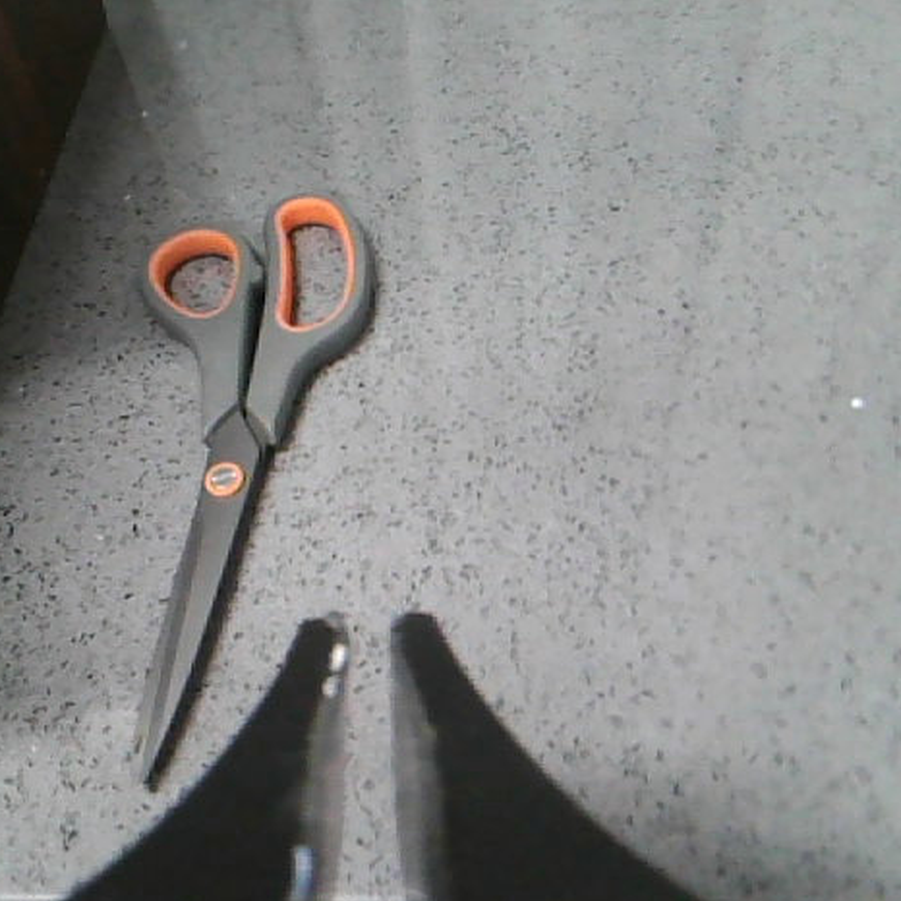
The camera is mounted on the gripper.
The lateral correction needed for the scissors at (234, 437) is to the left.
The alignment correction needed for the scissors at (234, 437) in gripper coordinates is 1.4in left and 1.1in down.
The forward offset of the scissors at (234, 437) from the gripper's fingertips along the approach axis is 6.1in.
